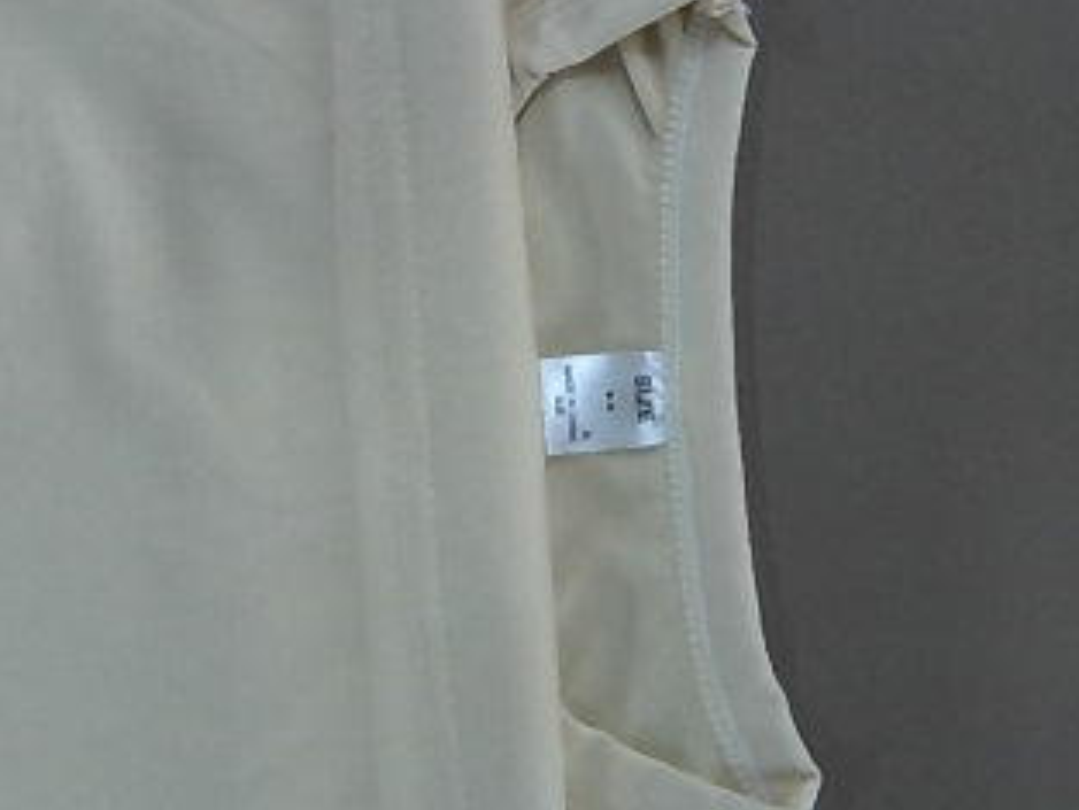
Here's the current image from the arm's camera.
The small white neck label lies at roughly 0.334m from the camera.
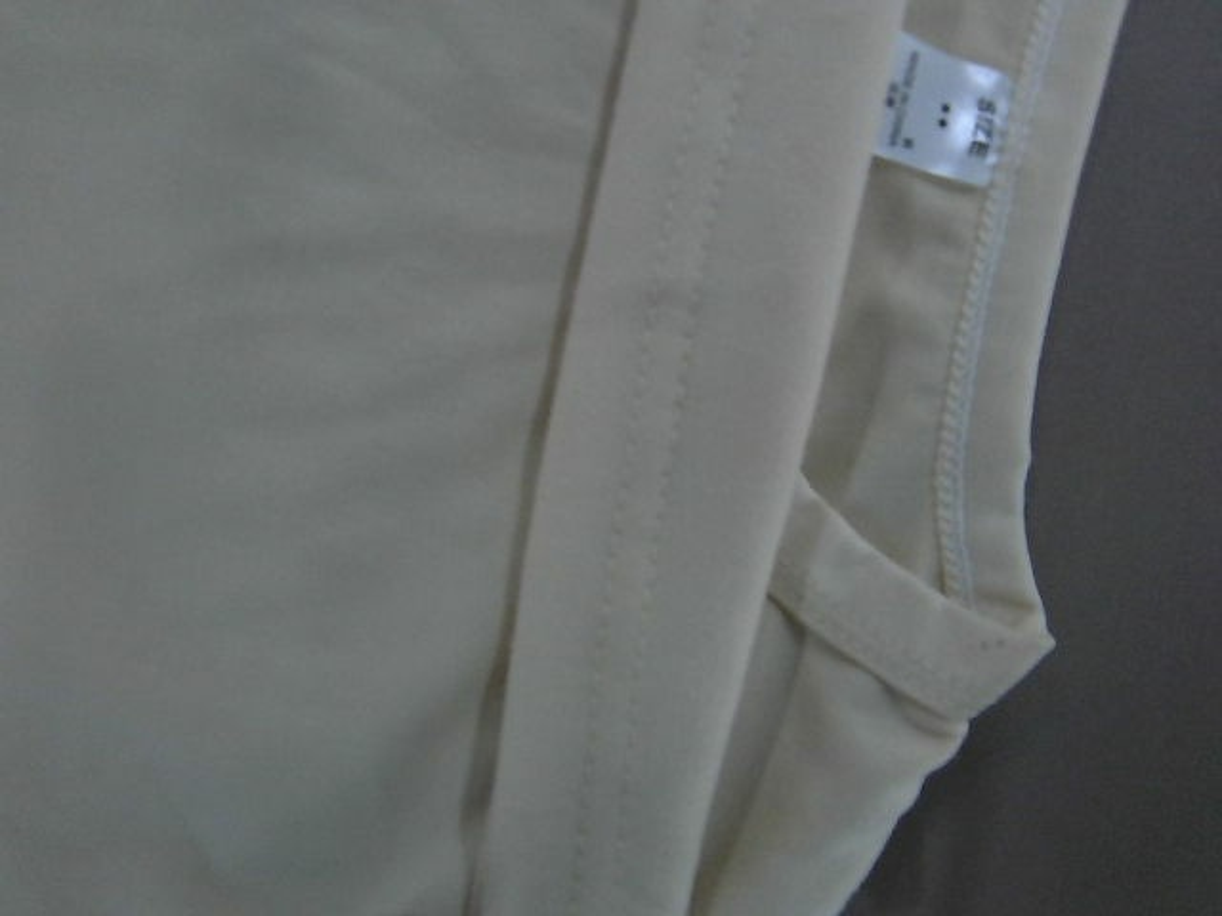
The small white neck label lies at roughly 0.152m from the camera.
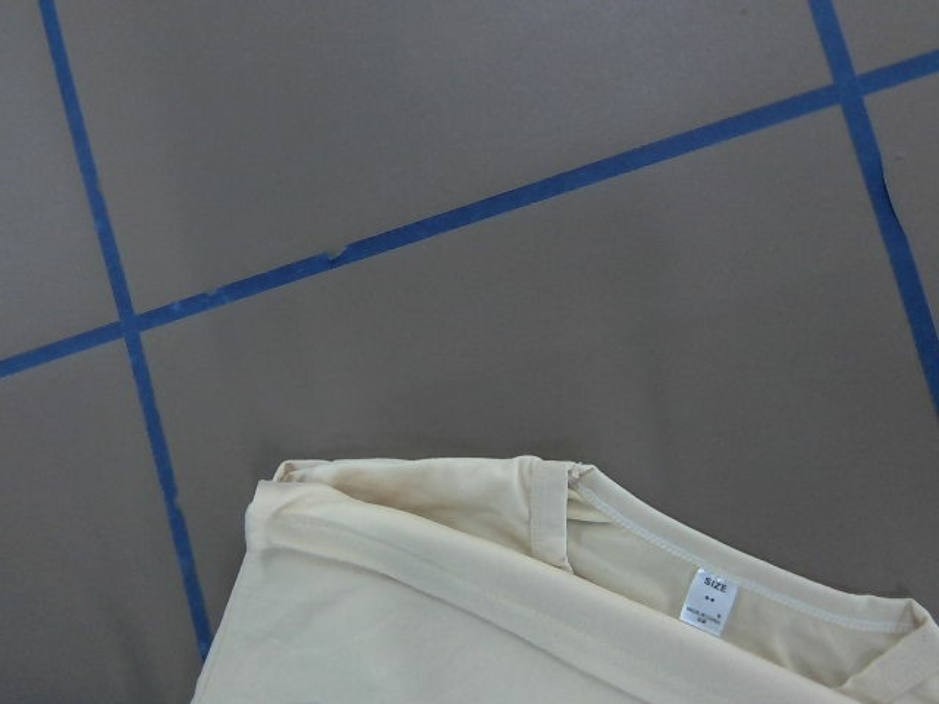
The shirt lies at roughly 0.351m from the camera.
